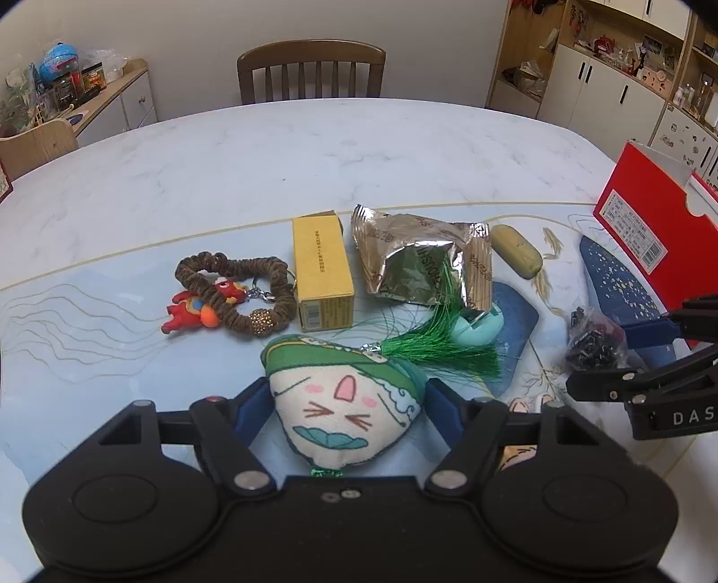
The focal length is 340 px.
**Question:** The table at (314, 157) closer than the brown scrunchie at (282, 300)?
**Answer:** no

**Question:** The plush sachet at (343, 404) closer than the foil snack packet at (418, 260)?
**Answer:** yes

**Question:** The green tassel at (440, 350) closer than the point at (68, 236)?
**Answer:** yes

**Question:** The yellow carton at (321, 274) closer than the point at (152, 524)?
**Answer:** no

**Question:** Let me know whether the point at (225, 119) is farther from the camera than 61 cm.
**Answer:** no

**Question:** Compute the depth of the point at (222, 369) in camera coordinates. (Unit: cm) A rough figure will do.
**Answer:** 18

